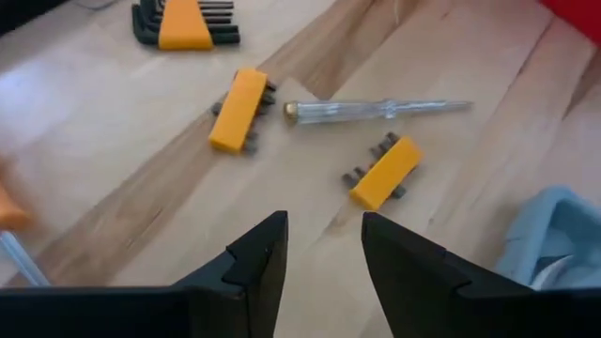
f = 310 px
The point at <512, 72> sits 23.5 cm from the camera.
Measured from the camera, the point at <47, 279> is 13.0 cm away.
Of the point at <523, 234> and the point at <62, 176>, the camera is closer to the point at <62, 176>.
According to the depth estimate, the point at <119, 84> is 16.6 cm from the camera.
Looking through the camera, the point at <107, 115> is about 15.9 cm away.
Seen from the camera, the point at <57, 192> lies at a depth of 14.3 cm.
